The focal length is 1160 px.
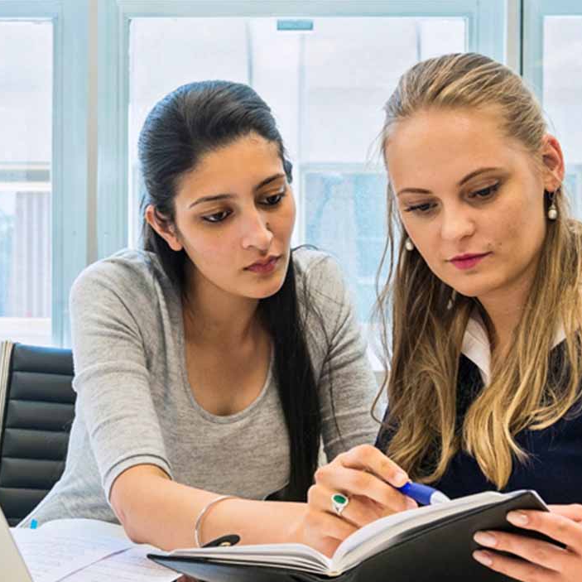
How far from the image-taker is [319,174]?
9.17 feet

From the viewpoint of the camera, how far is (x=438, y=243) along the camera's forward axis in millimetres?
1319

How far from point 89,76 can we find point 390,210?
1.50 metres

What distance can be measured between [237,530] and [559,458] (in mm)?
369

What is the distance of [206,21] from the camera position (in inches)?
111

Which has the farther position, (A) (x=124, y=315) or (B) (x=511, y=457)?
(A) (x=124, y=315)

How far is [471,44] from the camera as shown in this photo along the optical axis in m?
2.83

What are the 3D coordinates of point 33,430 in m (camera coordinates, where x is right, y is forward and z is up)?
(-0.48, 2.15, -0.26)

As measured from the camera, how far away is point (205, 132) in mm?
1683

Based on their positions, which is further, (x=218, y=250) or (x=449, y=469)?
(x=218, y=250)

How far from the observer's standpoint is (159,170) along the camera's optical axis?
1.75m

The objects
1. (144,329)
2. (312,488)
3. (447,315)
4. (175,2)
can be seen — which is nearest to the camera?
(312,488)

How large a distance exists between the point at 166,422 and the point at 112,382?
182 millimetres

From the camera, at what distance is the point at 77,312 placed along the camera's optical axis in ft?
5.55

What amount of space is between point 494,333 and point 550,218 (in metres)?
0.16

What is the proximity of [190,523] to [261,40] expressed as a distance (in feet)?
5.65

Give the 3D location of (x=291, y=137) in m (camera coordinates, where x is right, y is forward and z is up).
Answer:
(0.00, 2.79, 0.37)

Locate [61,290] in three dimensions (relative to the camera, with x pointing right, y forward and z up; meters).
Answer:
(-0.56, 2.81, 0.00)

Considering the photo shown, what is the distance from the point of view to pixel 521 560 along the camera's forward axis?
90 cm

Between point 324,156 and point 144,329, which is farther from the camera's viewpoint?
point 324,156

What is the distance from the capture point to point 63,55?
2.82 meters

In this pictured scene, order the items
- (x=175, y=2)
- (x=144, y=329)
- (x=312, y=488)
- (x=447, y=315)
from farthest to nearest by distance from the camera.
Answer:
(x=175, y=2) > (x=144, y=329) > (x=447, y=315) > (x=312, y=488)

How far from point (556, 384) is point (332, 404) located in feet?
1.92
